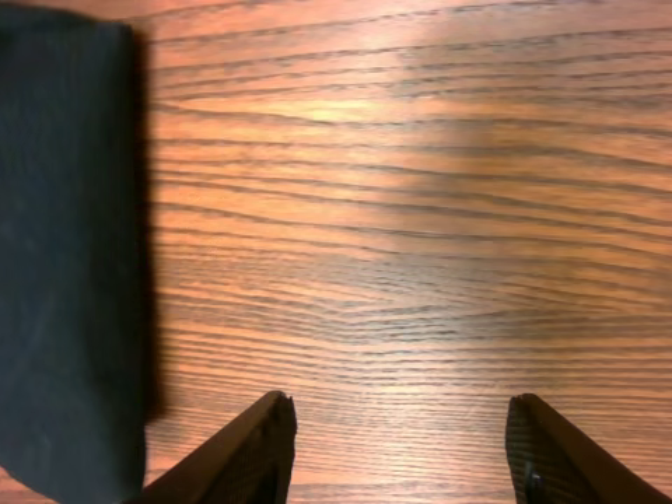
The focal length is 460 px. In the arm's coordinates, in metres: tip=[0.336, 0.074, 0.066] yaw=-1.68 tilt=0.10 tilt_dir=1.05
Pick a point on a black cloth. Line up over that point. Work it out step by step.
Black cloth: pixel (49, 282)
Where the gripper would land: (420, 269)
Gap right in the image ≈ -0.143 m
Gap up in the image ≈ -0.010 m
Image right, in the arm's axes = (cos(yaw), sin(yaw)) = (cos(-1.68), sin(-1.68)) = (-0.109, -0.994)
Image up, in the arm's axes = (-sin(yaw), cos(yaw)) = (0.994, -0.109)
Move = gap right × image right + gap up × image up = -0.143 × (-0.109, -0.994) + (-0.010) × (0.994, -0.109) = (0.006, 0.143) m
Target = tip + move = (0.336, 0.074) + (0.006, 0.143) = (0.342, 0.217) m
Distance to move = √(0.006² + 0.143²) = 0.143 m
Already lined up (within 0.02 m)? 0.143 ≥ 0.02, so no
